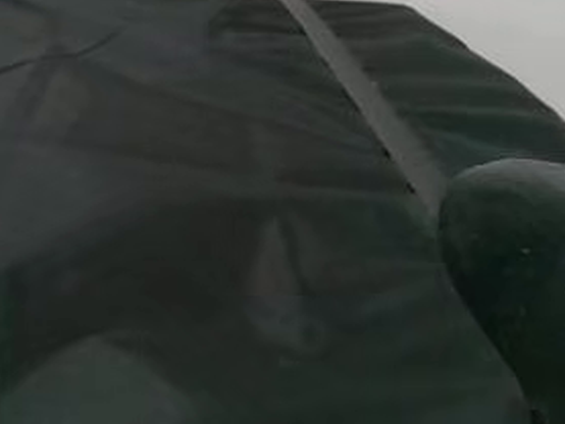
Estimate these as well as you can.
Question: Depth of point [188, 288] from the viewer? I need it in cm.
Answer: 28.8 centimetres or so.

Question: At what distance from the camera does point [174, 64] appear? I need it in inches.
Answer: Somewhere near 18.8 inches.

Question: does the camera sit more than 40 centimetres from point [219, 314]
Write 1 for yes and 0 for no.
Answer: 0

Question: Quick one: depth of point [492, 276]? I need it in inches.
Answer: Depth: 3.8 inches.

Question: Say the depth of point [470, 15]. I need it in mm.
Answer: Point [470, 15] sits about 683 millimetres away.

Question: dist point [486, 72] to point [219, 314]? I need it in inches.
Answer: It's about 13.5 inches.

